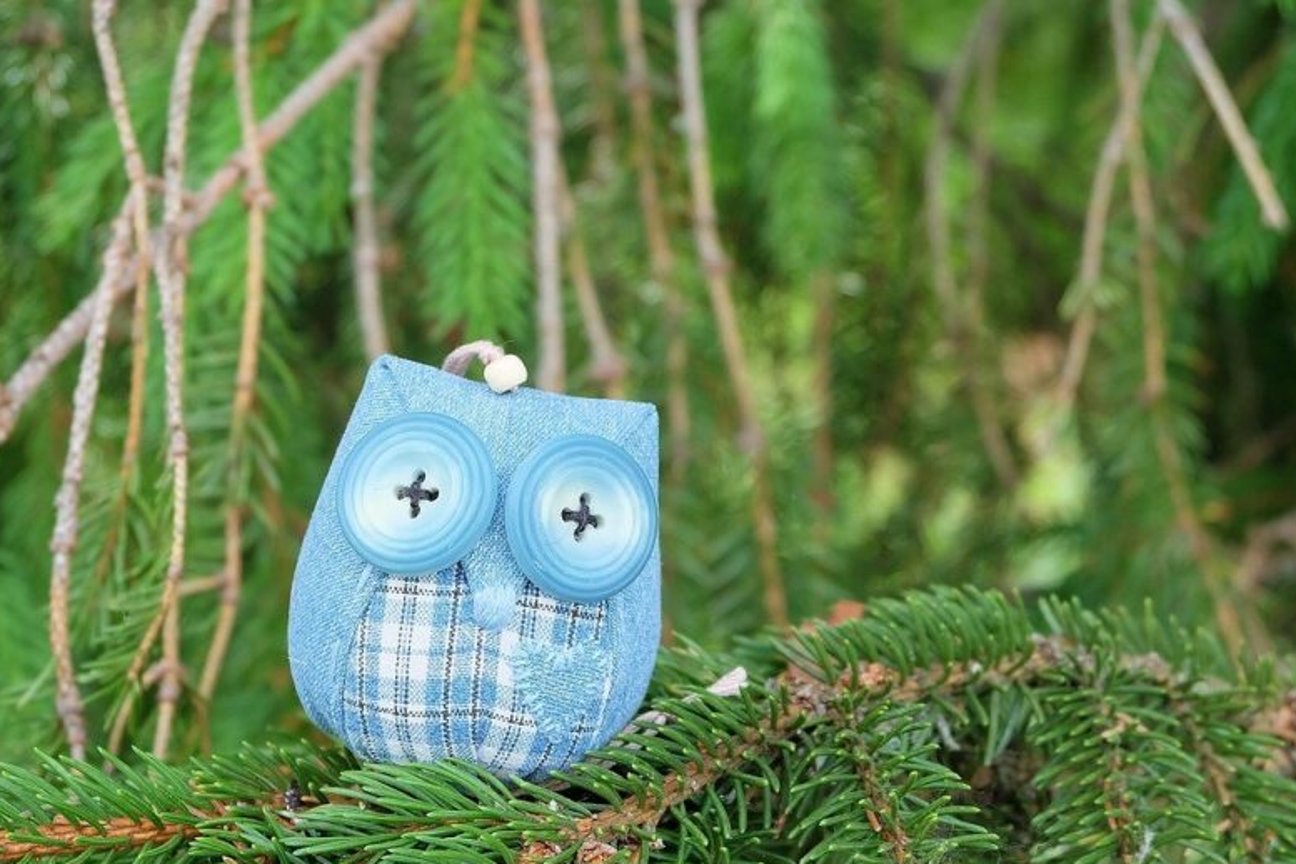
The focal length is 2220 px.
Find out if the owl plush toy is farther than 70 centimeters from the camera no
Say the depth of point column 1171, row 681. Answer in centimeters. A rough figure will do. about 44 centimeters
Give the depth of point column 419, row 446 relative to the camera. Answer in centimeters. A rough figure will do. about 39 centimeters
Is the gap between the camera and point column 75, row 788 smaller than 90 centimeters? yes
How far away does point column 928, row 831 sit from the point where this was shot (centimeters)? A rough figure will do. about 38 centimeters
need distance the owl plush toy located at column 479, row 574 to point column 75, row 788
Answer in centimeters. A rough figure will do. about 8 centimeters
